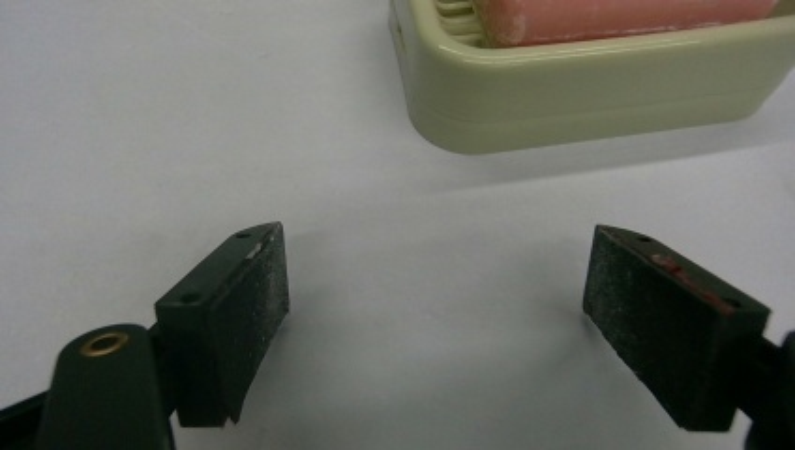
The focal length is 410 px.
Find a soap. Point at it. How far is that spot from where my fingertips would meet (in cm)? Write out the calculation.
Where the fingertips would meet: pixel (432, 252), depth ~ 11.4 cm
Soap: pixel (619, 19), depth ~ 10.6 cm
Ahead = object depth - fingertip depth = 10.6 - 11.4 = -0.8 cm
Right of the fingertips ~ 4.9 cm
Down from the fingertips ~ -6.2 cm
Distance = sqrt(ahead**2 + right**2 + down**2) = sqrt((-0.8)**2 + 4.9**2 + (-6.2)**2) = 7.9 cm
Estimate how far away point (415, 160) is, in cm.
12.8
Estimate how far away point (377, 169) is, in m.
0.127
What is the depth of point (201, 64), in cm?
15.1
